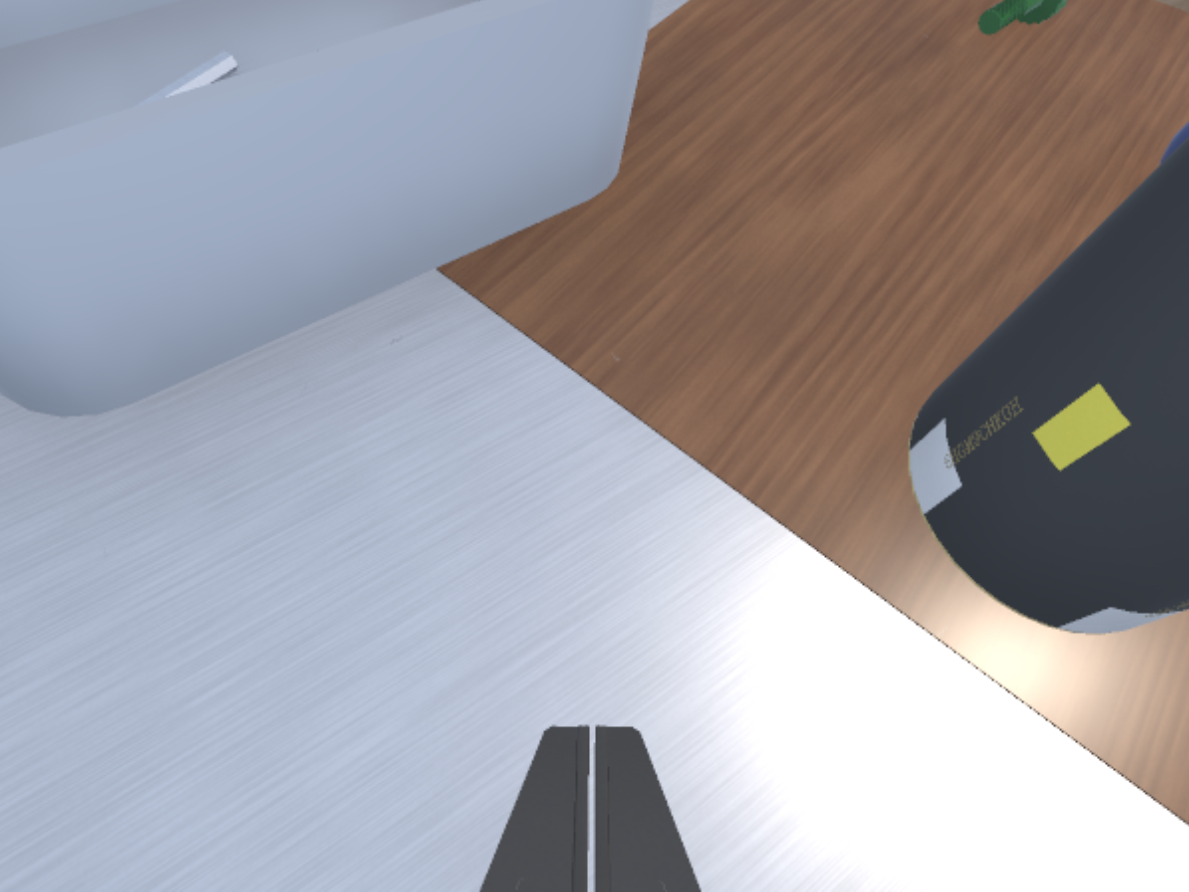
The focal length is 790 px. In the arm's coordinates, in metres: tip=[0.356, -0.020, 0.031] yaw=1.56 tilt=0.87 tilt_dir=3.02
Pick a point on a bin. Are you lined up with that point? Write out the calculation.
Bin: at (267, 156)
Going straight down, the gripper lands at: (572, 757)
Error right in the picture ≈ -0.062 m
Error up in the picture ≈ 0.092 m
Picture right, in the arm's axes = (cos(yaw), sin(yaw)) = (cos(1.56), sin(1.56)) = (0.011, 1.000)
Picture up, in the arm's axes = (-sin(yaw), cos(yaw)) = (-1.000, 0.011)
Move = error right × picture right + error up × picture up = -0.062 × (0.011, 1.000) + 0.092 × (-1.000, 0.011) = (-0.093, -0.061) m
Goal = tip + move = (0.356, -0.020) + (-0.093, -0.061) = (0.263, -0.081) m
Length of the move = √((-0.093)² + (-0.061)²) = 0.111 m
Lined up (within 0.02 m)? 0.111 ≥ 0.02, so no
